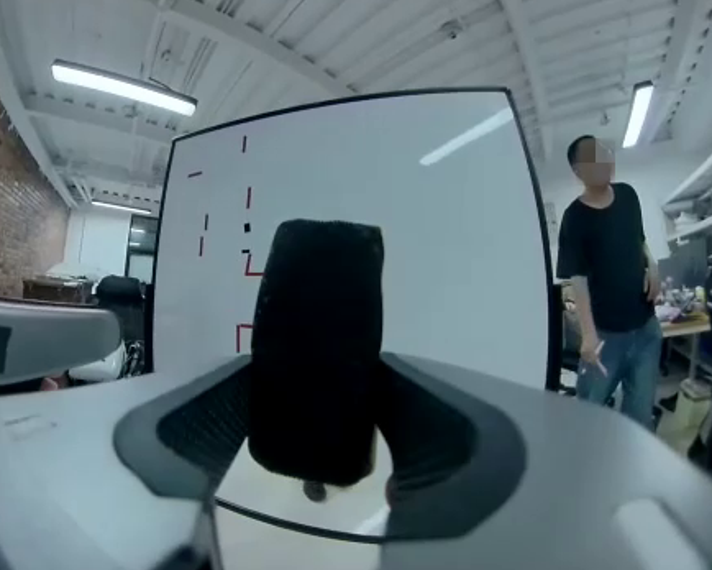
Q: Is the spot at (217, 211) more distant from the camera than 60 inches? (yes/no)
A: No.
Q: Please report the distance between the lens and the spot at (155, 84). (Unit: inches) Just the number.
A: 41
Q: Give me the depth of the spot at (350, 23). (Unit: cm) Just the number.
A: 117
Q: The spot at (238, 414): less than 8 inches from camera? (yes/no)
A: Yes.
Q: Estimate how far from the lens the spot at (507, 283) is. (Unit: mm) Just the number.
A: 582
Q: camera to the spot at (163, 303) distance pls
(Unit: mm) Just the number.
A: 701
